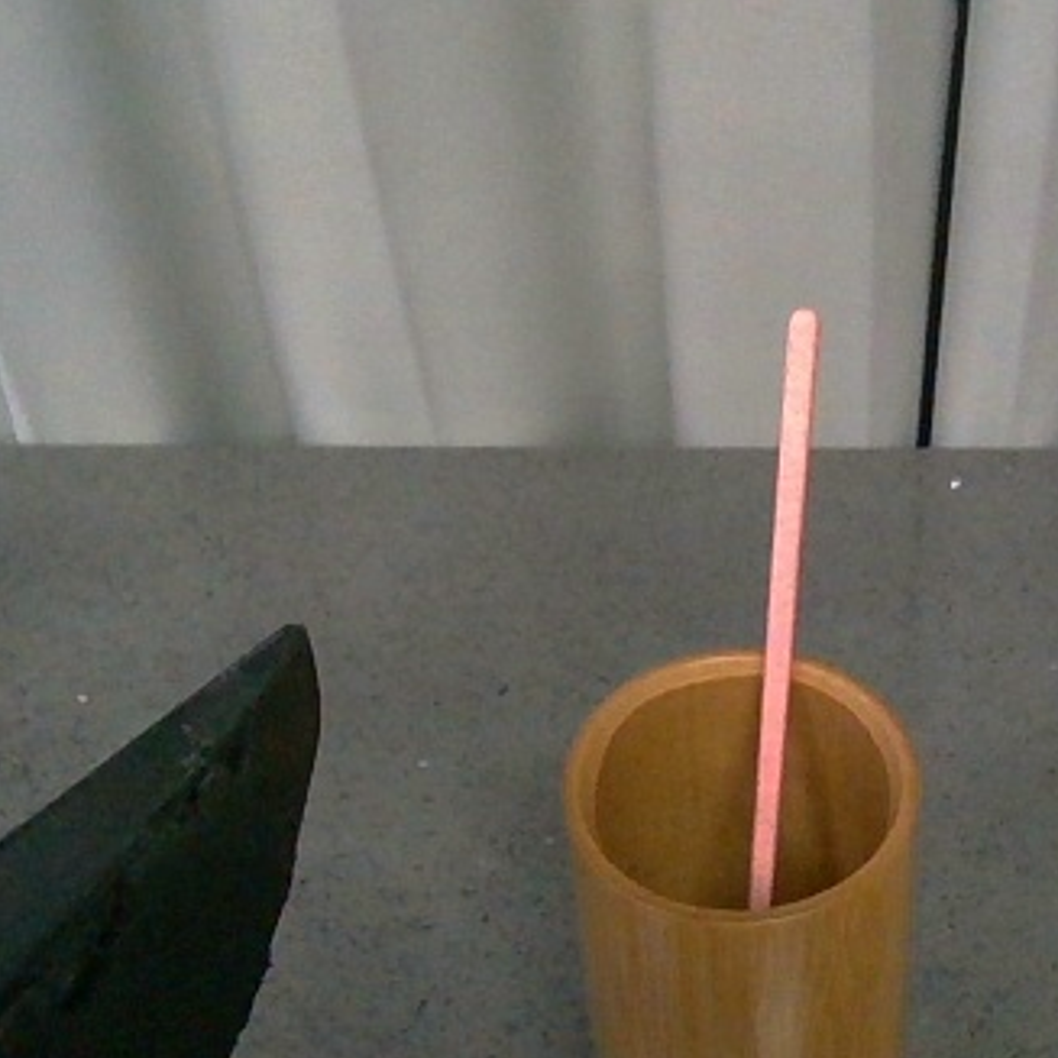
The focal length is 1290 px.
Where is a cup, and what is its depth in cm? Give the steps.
Pixel: (758, 1024)
Edge pixels: (577, 894), (910, 894)
Apparent size = 910 - 577 = 333 px
True size: about 7.1 cm
Distance from the camera = focal length * true size / apparent size = 1290 * 7.1 / 333 = 27.5 cm
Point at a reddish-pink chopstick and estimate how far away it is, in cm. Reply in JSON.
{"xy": [800, 357], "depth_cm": 30.8}
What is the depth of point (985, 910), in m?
0.41
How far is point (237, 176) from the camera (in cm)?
60.2
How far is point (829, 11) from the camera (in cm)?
53.4
